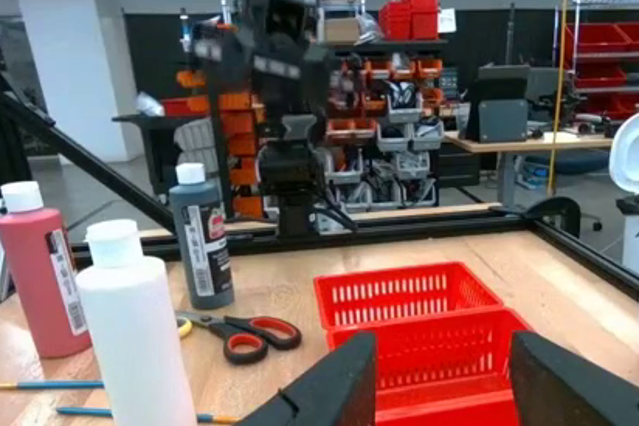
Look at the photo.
The camera is staying still. Which way should the red paint bottle at (30, 228) move so it's centred from side to side in the photo?
Answer: Right
Toward the white bottle at (123, 287): does the red paint bottle at (30, 228) go closer to the camera or farther from the camera?
Answer: Closer
